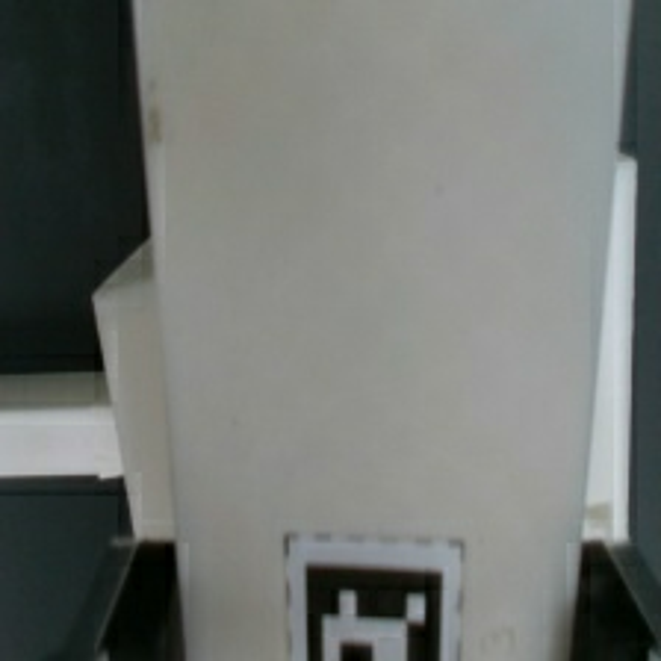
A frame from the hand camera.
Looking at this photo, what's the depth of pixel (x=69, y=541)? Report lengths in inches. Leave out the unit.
10.6
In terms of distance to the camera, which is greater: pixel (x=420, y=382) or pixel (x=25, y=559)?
pixel (x=25, y=559)
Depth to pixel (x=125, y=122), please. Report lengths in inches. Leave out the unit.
9.2
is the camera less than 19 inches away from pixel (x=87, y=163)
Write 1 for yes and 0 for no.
1
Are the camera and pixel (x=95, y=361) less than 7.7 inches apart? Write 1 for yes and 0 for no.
0
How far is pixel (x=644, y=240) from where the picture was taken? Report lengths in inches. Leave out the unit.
9.2
